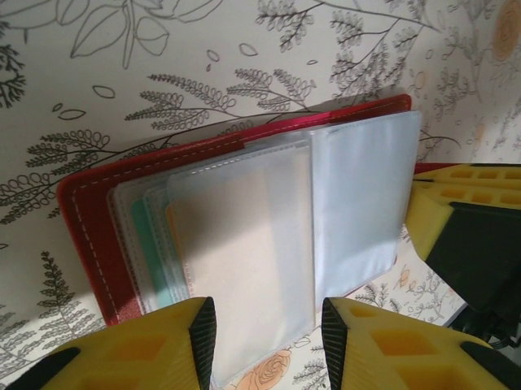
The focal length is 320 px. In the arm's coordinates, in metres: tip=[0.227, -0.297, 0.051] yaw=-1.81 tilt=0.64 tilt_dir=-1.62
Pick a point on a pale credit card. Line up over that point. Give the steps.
Pale credit card: at (240, 244)
Spot straight below the gripper: (225, 271)
Gap right in the picture ≈ 0.007 m
Gap up in the picture ≈ 0.009 m
Picture right, in the arm's axes = (cos(yaw), sin(yaw)) = (cos(-1.81), sin(-1.81)) = (-0.237, -0.972)
Picture up, in the arm's axes = (-sin(yaw), cos(yaw)) = (0.972, -0.237)
Move = gap right · picture right + gap up · picture up = 0.007 · (-0.237, -0.972) + 0.009 · (0.972, -0.237) = (0.007, -0.009) m
Target = tip + move = (0.227, -0.297) + (0.007, -0.009) = (0.234, -0.306) m
Length of the move = √(0.007² + (-0.009)²) = 0.011 m
Lined up to begin with (within 0.02 m)? 0.011 < 0.02, so yes
